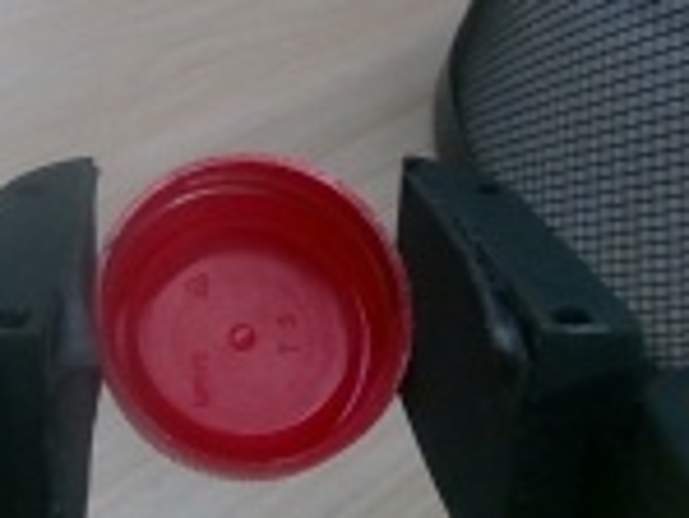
[request] Is the point at (x=279, y=238) out past 4 centimetres from the camera? Yes or no?
[reply] yes
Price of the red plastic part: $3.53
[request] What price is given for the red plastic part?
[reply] $3.53
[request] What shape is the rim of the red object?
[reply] The rim of the red object is round.
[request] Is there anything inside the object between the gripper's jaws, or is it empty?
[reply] It is empty.
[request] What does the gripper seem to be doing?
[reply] It seems to be grasping a red plastic cap or cup between its two jaws.
